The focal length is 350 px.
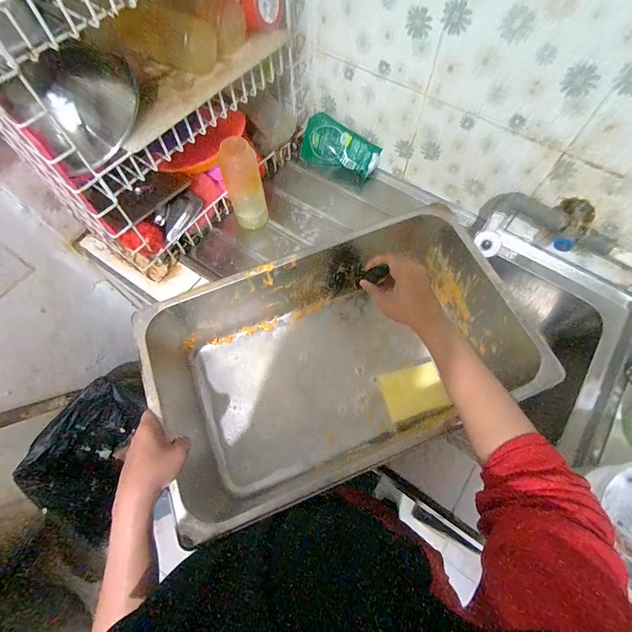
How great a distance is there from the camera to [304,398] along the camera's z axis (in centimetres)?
60.3

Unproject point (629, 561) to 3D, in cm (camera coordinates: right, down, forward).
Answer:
(39.9, 31.3, 44.5)

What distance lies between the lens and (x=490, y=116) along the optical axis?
1.959 ft

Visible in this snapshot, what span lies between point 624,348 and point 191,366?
81.0 centimetres

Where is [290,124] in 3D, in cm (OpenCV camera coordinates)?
(-5.6, -41.7, 76.3)

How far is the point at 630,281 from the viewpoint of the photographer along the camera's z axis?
0.688 metres

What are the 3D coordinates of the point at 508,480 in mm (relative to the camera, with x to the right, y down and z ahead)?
(179, 154, 326)

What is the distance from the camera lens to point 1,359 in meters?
0.796

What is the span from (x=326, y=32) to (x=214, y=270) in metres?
0.498

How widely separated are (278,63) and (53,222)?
553mm

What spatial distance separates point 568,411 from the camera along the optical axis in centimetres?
62.5

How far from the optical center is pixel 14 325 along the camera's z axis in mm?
781

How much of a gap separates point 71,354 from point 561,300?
1227mm

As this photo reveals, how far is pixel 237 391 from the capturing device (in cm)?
62.0

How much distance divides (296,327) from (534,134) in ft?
1.695

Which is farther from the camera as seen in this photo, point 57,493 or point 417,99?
point 57,493

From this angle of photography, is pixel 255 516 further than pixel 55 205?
No

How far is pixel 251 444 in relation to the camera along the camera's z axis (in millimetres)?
576

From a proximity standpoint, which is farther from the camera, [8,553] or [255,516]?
[8,553]

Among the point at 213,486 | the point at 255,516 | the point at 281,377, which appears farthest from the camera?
the point at 281,377

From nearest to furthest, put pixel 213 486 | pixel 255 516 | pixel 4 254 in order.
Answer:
pixel 255 516 < pixel 213 486 < pixel 4 254

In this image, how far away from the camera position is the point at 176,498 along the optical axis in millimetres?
416

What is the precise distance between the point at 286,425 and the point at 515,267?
595mm
